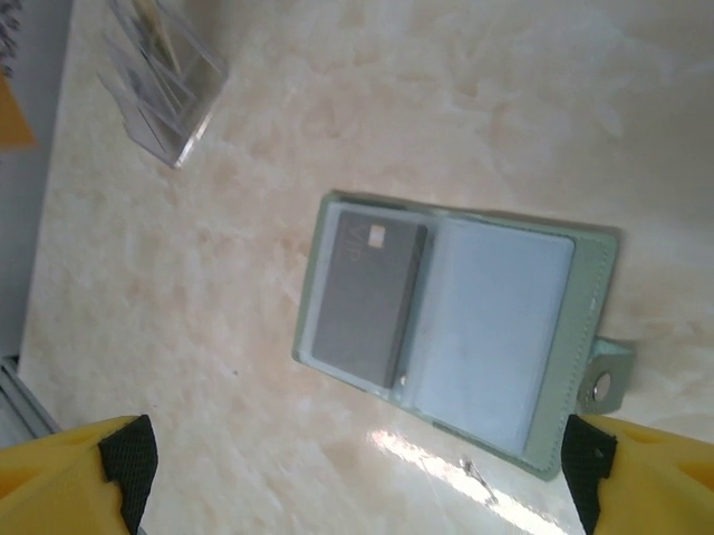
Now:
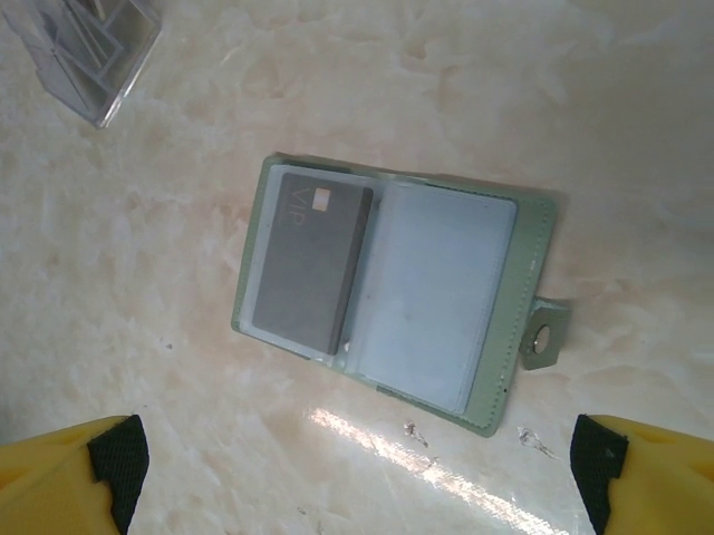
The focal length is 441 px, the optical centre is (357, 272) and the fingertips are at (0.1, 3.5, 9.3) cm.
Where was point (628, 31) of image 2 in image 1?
[691, 61]
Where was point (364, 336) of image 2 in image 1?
[420, 371]
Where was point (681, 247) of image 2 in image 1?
out of view
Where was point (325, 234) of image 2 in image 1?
[380, 270]
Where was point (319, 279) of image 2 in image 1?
[375, 313]
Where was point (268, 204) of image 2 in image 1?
[326, 240]
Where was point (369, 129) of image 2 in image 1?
[423, 167]
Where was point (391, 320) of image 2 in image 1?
[446, 357]
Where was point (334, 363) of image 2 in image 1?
[390, 397]
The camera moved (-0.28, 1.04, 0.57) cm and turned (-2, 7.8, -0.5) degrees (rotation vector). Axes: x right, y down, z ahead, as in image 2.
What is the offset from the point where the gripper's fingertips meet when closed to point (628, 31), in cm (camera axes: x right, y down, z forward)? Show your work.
Same point in image 1: (691, 61)
Lens distortion: small
Without the rotation = (691, 61) rotated by (2, -7.8, 0.5) degrees = (611, 64)
Parallax in y = 64 - 31 = 33 px
Pixels from centre = 64 - 272 = -208 px
Depth = (focal length × move down - pixels from centre × move ahead) / parallax = (441 × 1.04 - (-208) × 0.57) / 33 = (458.64 - (-118.56)) / 33 = 577.2 / 33 = 17.5 cm
Right of the camera ≈ 10.9 cm
Down from the camera ≈ -9.7 cm
From the fingertips = (right, down, depth) - fingertips = (10.9, -9.7, 17.5) - (0.1, 3.5, 9.3) = (10.8, -13.2, 8.2) cm
Between the fingers? no
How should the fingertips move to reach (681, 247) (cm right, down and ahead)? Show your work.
Same point in image 1: out of view, so can't triangulate
Depth by eye ≈ 15.9 cm
Right of the camera ≈ 11.9 cm
Down from the camera ≈ -0.9 cm
From the fingertips = (right, down, depth) - fingertips = (11.9, -0.9, 15.9) - (0.1, 3.5, 9.3) = (11.8, -4.4, 6.6) cm
Between the fingers? no
